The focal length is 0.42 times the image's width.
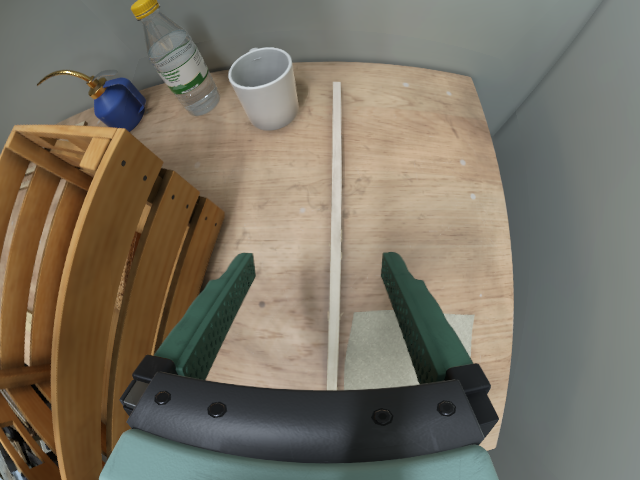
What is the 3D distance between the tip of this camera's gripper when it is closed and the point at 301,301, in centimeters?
15.3

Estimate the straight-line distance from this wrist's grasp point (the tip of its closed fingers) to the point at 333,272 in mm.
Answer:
133

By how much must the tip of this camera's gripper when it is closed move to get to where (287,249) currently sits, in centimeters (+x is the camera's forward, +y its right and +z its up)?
(15.4, -3.8, 0.4)

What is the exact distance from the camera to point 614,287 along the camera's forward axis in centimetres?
20.5

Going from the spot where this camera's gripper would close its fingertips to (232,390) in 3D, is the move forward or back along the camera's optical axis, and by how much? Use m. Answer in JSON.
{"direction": "back", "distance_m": 0.112}

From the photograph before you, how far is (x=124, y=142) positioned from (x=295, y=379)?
0.295 meters

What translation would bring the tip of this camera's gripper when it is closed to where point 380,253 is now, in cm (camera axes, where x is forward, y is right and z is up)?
(14.8, 7.4, -0.1)

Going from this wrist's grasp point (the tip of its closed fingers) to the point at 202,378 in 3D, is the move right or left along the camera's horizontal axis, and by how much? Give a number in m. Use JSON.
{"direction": "left", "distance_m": 0.042}

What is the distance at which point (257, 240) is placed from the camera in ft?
1.070

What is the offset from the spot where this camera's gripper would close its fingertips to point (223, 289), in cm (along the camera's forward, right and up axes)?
(-4.5, -4.5, -0.8)

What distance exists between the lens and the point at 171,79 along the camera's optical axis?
278 mm

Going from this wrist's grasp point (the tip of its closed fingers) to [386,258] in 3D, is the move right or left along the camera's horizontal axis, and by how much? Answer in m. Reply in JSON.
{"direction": "right", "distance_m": 0.041}

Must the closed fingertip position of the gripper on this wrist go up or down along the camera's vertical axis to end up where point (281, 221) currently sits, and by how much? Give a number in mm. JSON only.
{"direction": "up", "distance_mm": 39}

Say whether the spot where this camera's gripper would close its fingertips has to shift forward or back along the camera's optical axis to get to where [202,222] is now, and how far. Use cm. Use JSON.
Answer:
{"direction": "forward", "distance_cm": 10.2}

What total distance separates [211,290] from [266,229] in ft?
0.696

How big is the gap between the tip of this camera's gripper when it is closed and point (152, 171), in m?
0.143

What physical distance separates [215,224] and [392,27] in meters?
0.381

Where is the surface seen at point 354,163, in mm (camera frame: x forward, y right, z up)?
(341, 45, 101)

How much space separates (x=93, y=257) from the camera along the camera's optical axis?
133mm

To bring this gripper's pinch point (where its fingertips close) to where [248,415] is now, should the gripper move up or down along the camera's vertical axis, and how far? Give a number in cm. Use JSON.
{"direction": "down", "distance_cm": 2.3}
